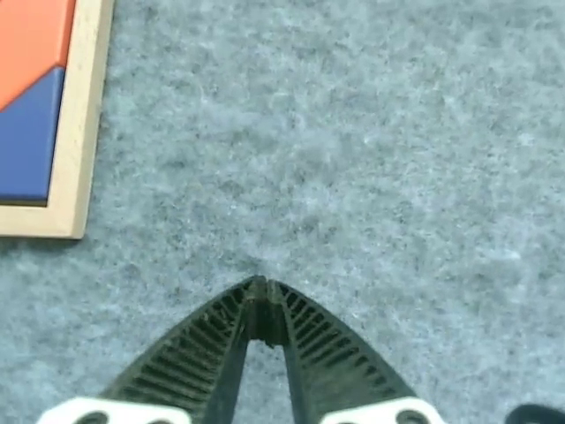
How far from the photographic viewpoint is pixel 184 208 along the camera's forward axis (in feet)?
0.467

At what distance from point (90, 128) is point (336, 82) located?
90mm

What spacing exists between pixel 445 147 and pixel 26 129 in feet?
0.484

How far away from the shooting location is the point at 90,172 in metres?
0.141

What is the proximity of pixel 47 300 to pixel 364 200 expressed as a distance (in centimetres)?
11.5

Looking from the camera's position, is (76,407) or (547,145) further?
(547,145)

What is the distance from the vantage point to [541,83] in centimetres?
14.9

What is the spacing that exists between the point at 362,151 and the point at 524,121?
61mm

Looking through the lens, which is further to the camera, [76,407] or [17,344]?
[17,344]

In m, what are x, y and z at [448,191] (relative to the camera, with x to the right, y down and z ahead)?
(0.055, -0.008, 0.142)

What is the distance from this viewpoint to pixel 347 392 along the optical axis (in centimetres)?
8.0

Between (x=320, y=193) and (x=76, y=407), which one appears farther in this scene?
(x=320, y=193)

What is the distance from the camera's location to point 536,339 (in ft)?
0.437

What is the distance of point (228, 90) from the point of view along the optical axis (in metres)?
0.150

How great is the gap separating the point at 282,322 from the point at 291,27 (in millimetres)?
111

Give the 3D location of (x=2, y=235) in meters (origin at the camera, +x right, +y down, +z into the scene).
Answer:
(-0.103, 0.008, 0.141)

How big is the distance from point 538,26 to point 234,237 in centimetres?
14.1

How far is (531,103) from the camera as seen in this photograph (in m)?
0.148

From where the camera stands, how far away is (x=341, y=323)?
103 mm

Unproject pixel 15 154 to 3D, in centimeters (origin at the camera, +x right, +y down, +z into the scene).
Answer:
(-9.5, -2.0, 13.7)

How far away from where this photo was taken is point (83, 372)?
13.3 centimetres
